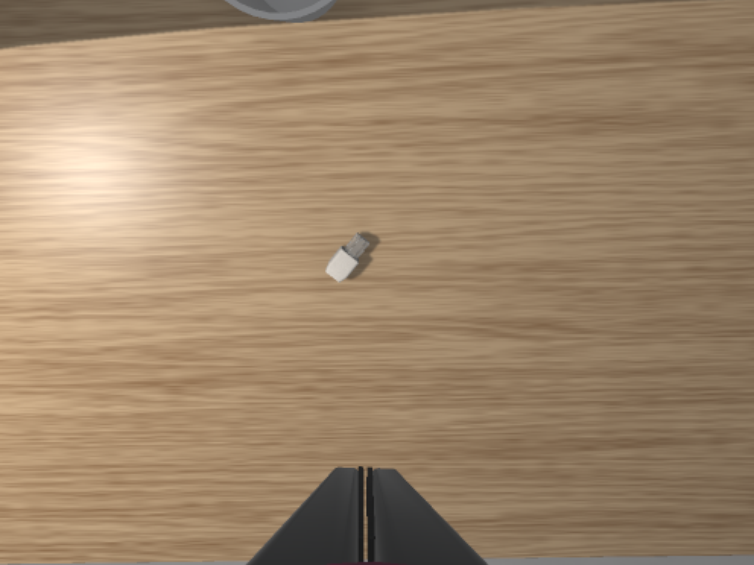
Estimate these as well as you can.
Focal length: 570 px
Does the spot at (207,512) sit on the left-hand side of the gripper in this picture? Format: JSON

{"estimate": true}

Which way is the plug from the gripper, left or right? Format: JSON

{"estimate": "left"}

How big a vertical shift, in the gripper frame, aims the gripper at the spot at (458,11) in millimetres? Format: JSON Use signs: + is down.

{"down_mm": -162}

Determine the displacement, expressed in the gripper frame, that brings the fingertips to the spot at (420,163). Give it in millimetres. Format: JSON Positive means right and down and forward.

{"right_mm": 41, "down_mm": -66, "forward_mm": 297}

how far do the fingers have to go forward to get to the plug
Give it in millimetres. Format: JSON

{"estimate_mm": 284}

